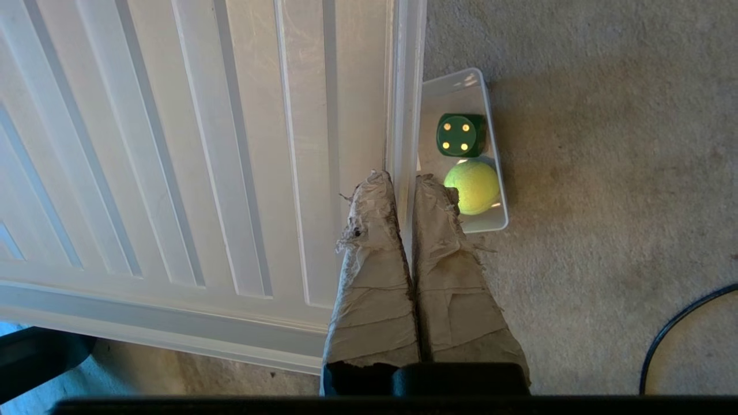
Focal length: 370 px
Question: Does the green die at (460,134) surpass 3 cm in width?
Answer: Yes

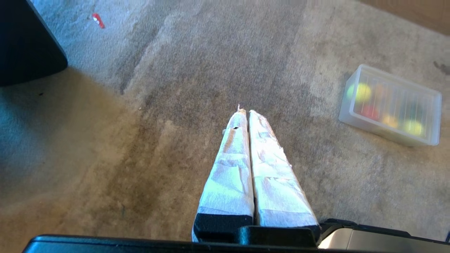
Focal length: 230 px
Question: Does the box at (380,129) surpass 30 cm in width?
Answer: No

